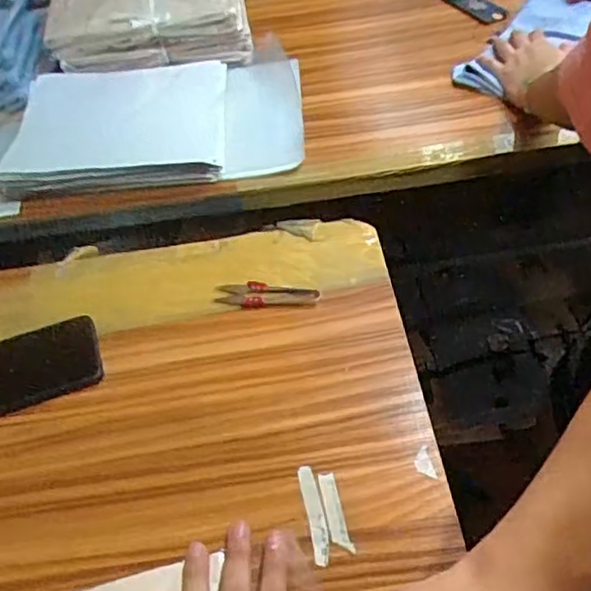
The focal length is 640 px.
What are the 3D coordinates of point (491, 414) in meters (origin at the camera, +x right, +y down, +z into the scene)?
(0.410, 0.249, 1.349)

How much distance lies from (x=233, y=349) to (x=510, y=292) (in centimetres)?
103.6

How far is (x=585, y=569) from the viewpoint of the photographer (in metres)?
0.340

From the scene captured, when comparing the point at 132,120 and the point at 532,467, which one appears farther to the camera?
the point at 532,467

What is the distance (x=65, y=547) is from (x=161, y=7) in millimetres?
653

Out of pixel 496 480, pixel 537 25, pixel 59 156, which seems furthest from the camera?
pixel 496 480

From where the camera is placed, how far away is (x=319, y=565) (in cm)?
46.2

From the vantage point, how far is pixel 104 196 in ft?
2.374

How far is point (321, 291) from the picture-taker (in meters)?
0.618

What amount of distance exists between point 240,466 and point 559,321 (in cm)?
114.2

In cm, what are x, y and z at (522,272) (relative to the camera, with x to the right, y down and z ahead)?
(50.2, -5.2, 143.4)

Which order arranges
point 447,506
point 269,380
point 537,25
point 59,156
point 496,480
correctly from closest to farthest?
point 447,506 → point 269,380 → point 59,156 → point 537,25 → point 496,480

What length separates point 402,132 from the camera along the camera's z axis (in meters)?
0.763

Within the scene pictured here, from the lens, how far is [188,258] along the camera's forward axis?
65.8 cm

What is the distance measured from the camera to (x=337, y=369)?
1.859 feet

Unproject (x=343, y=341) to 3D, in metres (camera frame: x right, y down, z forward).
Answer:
(0.044, 0.042, 0.588)

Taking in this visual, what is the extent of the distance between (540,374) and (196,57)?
0.937m

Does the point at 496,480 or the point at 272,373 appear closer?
the point at 272,373

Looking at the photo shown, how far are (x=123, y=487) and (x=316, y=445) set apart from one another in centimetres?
15.7

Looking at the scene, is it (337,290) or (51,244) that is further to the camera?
(51,244)

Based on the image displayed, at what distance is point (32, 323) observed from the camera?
2.070 ft

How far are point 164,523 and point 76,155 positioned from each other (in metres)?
0.404

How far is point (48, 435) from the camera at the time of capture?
0.544 metres
